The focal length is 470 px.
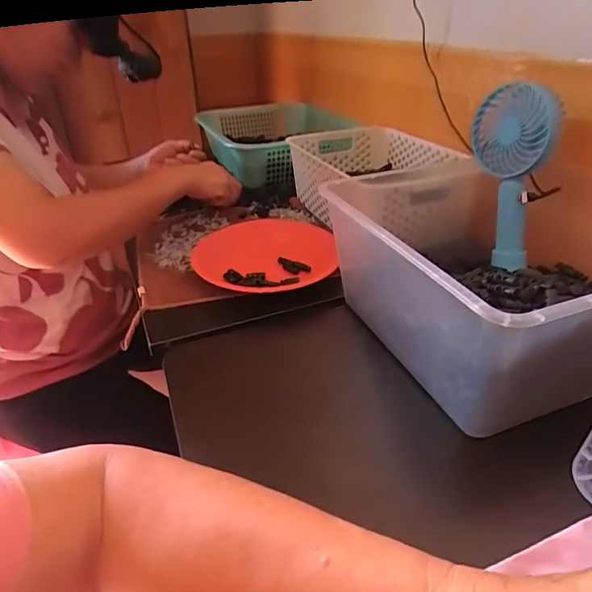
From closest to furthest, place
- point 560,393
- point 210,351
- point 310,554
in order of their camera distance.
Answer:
point 310,554
point 560,393
point 210,351

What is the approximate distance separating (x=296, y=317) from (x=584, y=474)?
0.322 metres

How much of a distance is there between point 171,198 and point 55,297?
23.6 centimetres

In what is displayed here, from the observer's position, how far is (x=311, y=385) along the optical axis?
1.755 feet

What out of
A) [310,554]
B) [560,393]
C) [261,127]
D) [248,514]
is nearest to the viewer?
[310,554]

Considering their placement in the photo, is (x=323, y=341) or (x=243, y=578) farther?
(x=323, y=341)

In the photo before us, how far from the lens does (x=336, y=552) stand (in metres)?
0.233

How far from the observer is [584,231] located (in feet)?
1.705

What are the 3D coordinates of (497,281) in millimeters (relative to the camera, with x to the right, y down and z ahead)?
(162, -11, 374)

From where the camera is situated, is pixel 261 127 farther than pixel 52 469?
Yes

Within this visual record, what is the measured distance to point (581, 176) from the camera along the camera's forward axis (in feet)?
1.679

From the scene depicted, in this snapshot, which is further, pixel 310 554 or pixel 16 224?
pixel 16 224

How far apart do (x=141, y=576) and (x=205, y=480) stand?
0.193ft

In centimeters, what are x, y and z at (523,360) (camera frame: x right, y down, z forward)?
(16.1, 4.5, 33.0)

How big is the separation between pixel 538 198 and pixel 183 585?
505mm

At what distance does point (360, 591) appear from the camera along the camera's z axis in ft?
0.713

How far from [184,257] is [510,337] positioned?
458mm

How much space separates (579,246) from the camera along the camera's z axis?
0.529 meters

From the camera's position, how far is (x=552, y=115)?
1.634ft

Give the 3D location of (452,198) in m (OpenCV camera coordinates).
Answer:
(0.214, -0.134, 0.638)

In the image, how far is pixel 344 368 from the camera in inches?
20.83

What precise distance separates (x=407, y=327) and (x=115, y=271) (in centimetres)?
61.4

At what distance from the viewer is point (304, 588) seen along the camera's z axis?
22.8 cm
